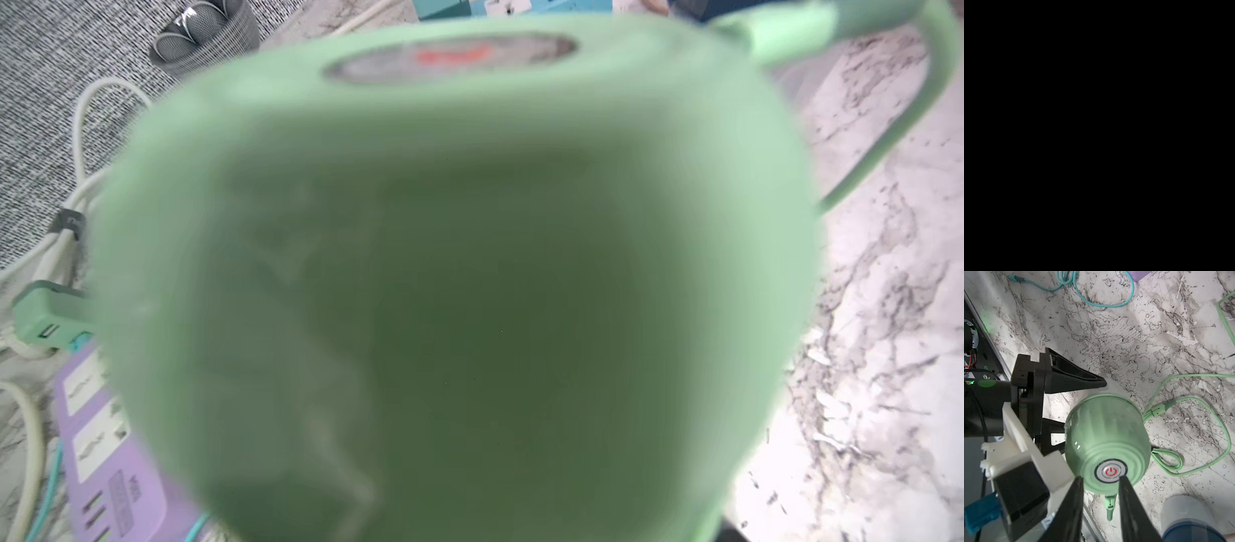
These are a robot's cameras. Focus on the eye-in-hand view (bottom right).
Q1. How much more forward travel do the fingers need to be level with the round silver top button near 1111,471 in centimeters?
A1. 3.2 centimeters.

Q2. What's the left-right separation from the fingertips to the round silver top button near 1111,471 in centimeters?
A2. Right: 0.7 centimeters.

